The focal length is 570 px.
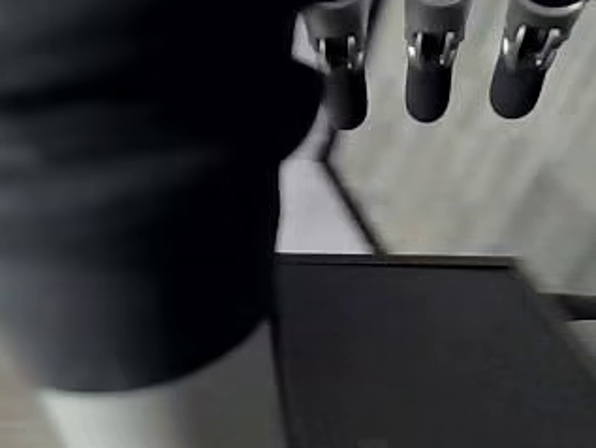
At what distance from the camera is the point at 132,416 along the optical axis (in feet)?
0.226

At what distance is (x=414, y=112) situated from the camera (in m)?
0.180

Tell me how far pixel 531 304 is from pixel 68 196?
0.513 metres

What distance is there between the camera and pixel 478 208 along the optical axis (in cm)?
105.4

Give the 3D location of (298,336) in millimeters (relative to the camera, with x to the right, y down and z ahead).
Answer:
(4, 81, 436)

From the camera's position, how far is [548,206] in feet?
2.850

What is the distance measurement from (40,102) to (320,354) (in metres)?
0.392

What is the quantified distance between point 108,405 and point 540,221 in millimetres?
927

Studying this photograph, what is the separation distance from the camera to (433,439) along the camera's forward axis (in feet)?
1.266

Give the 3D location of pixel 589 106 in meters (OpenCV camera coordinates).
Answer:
(0.440, -0.176, 0.774)

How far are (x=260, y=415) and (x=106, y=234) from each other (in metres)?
0.033

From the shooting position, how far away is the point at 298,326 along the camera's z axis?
44.2 cm

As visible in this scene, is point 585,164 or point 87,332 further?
point 585,164

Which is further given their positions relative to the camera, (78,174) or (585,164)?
(585,164)

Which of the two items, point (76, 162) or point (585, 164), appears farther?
point (585, 164)

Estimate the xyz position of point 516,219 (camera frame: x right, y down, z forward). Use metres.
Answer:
(0.388, -0.008, 0.951)

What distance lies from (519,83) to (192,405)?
0.415 ft

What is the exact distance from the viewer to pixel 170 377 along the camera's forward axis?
2.67 inches

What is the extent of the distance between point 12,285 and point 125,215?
13 millimetres

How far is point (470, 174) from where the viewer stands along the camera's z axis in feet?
3.539

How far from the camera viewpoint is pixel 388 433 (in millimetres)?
385
